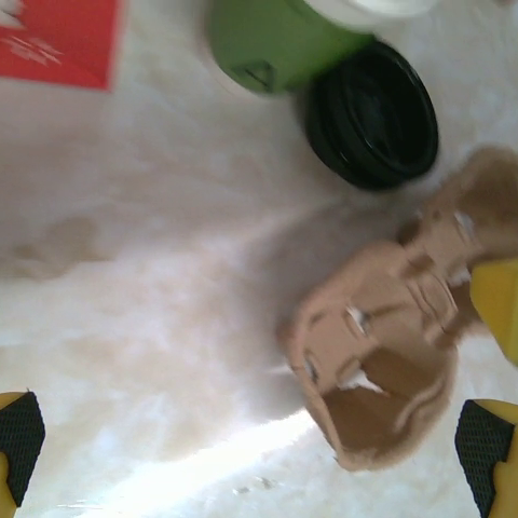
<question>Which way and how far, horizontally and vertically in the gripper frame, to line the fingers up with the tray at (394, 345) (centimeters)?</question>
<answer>Right by 8.9 cm / down by 8.8 cm.</answer>
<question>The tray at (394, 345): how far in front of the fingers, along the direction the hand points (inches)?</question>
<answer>About 5.6 in.</answer>
